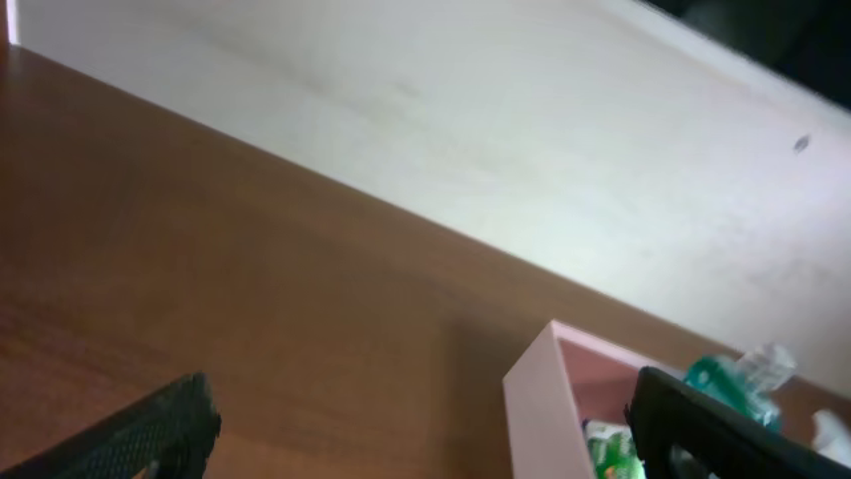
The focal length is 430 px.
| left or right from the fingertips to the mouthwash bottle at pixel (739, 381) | right |
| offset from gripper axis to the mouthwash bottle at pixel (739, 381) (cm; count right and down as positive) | (28.1, 21.0) |
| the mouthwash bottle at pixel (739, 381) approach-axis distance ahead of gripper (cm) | 21.9 |
